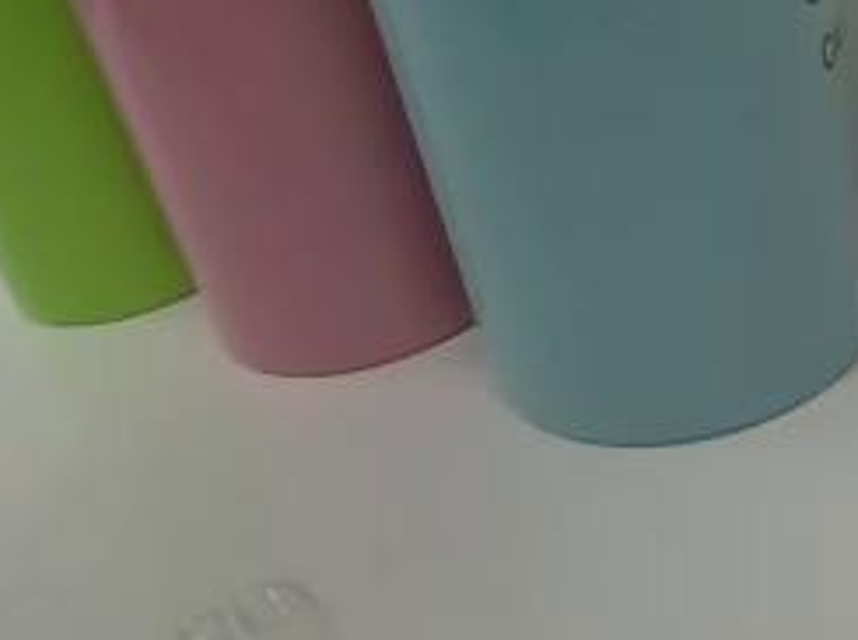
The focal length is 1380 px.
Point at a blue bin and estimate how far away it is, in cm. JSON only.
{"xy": [611, 19], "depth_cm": 40.8}
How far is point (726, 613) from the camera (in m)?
0.40
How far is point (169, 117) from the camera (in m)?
0.54
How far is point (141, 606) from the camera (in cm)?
47.7
